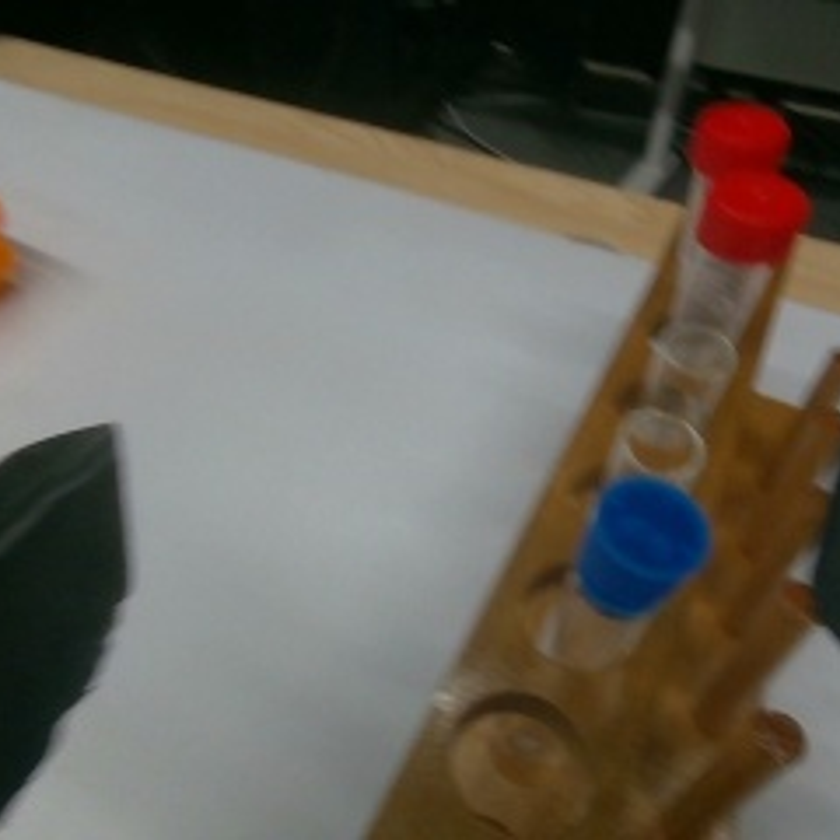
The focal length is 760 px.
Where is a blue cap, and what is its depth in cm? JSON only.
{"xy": [645, 547], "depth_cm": 10.7}
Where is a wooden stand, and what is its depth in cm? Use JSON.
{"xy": [558, 754], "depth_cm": 12.4}
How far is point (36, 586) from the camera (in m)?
0.068
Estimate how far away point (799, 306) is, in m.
0.345
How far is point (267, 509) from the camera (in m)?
0.267
